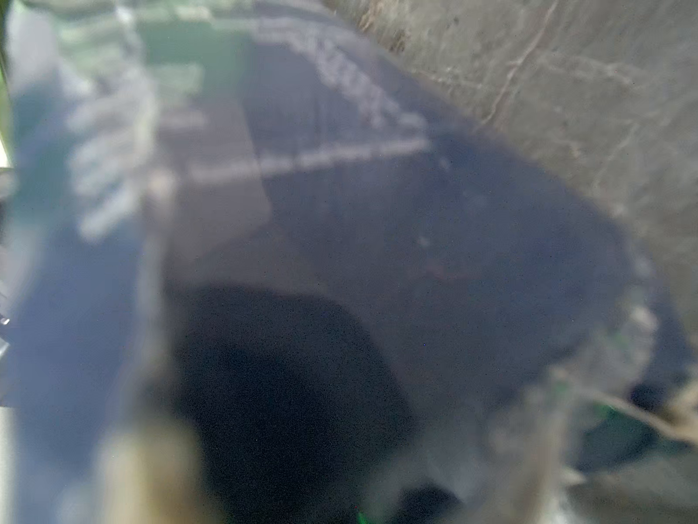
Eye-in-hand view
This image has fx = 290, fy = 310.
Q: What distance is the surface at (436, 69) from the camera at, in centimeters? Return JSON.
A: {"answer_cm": 9.4}
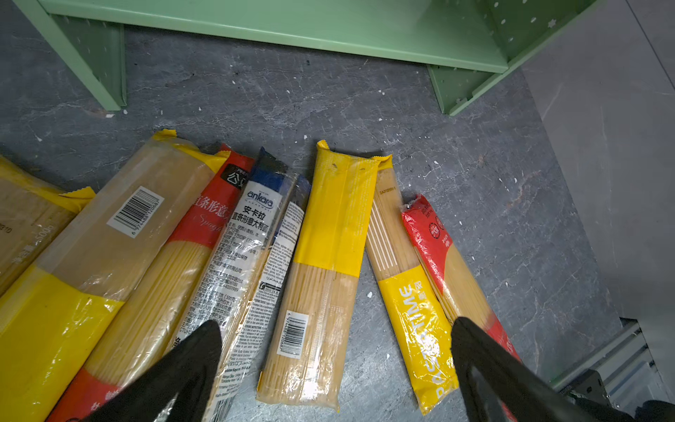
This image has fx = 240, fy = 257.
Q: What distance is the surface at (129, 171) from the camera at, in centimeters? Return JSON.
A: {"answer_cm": 22.0}
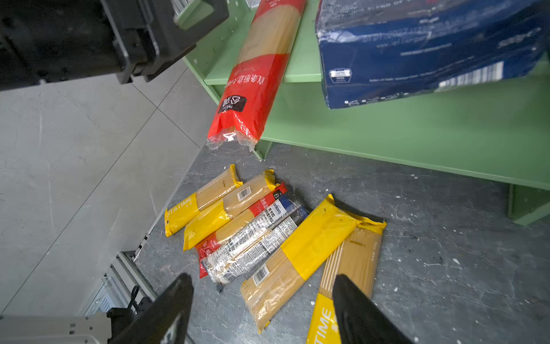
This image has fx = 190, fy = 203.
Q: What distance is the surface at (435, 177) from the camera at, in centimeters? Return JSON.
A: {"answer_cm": 37.4}
